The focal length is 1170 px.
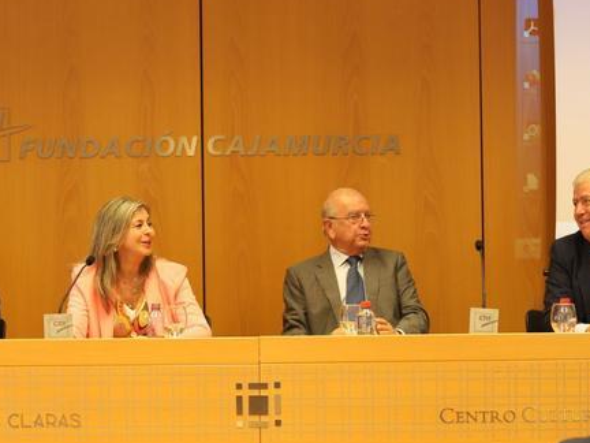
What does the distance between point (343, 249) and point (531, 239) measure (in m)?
1.11

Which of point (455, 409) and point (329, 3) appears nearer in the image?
point (455, 409)

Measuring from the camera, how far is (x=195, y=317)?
4.35m

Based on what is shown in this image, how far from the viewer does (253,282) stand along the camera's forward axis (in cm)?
548

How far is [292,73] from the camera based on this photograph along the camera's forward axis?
5467 mm

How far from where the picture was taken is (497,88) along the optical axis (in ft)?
18.0

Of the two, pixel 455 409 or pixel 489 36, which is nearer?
pixel 455 409

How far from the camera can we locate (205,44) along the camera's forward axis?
214 inches

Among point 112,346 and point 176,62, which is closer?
point 112,346

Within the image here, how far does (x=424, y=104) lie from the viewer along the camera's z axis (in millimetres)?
5483

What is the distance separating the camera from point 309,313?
4.76m

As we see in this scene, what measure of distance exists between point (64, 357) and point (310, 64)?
232 cm

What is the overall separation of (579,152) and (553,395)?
1927mm

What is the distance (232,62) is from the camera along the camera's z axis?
17.9ft

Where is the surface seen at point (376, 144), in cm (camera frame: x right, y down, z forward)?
(38, -36, 548)

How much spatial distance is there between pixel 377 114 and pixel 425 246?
655 millimetres

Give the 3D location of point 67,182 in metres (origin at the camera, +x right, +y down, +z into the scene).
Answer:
(-1.06, -0.18, 5.44)

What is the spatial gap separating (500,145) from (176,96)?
4.99 ft

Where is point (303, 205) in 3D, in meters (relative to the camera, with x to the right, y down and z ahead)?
(0.04, -0.07, 5.48)

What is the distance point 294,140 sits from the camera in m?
5.47

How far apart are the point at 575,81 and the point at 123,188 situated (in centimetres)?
211
